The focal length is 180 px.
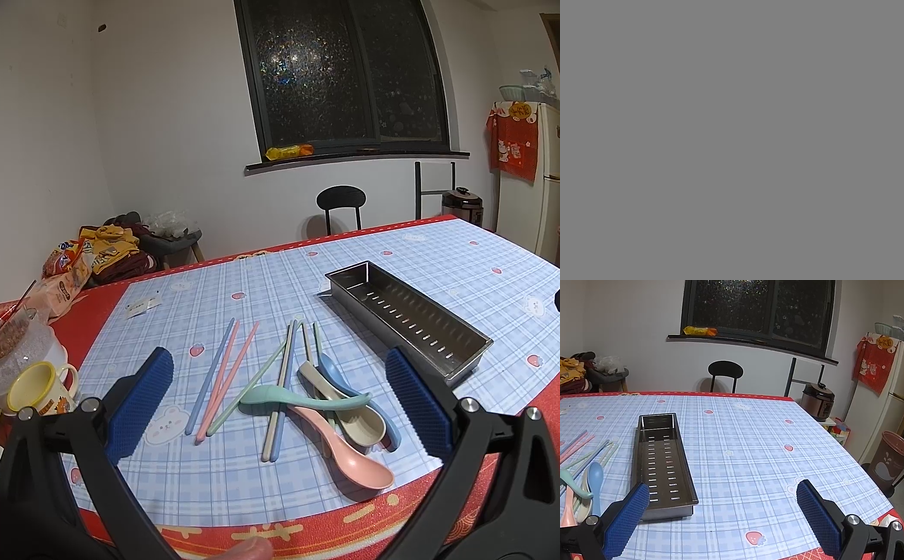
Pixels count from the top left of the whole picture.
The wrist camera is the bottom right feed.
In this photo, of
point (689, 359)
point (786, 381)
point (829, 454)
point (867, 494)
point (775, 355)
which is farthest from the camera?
point (786, 381)

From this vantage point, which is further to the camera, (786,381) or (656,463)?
(786,381)

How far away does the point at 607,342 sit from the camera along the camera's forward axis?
1.079 metres

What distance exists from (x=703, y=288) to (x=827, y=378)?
55.09 inches

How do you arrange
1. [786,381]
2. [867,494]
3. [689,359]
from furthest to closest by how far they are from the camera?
[786,381] → [689,359] → [867,494]

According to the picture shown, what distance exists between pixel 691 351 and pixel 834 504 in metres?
1.390

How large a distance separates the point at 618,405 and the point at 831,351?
182.0 centimetres

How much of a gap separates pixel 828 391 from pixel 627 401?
1353 millimetres

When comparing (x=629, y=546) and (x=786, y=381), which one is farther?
(x=786, y=381)

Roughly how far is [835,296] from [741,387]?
1.406 meters

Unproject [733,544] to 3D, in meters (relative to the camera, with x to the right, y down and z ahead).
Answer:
(0.004, 0.176, 0.214)

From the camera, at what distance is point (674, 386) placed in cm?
139.0

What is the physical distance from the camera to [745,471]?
0.358 metres

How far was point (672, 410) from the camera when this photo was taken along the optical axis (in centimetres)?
55.2

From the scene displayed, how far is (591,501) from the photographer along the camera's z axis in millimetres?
202

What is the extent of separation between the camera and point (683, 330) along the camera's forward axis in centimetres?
123.1

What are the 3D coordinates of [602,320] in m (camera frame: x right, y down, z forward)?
(-0.983, -0.796, 0.987)

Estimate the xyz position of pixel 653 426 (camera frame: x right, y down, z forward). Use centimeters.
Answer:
(-20.3, 1.4, 44.1)

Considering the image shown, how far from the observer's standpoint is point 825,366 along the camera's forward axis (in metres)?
1.574

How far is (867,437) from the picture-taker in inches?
55.54

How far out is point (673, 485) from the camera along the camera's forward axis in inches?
11.83

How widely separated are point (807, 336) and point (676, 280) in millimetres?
1264
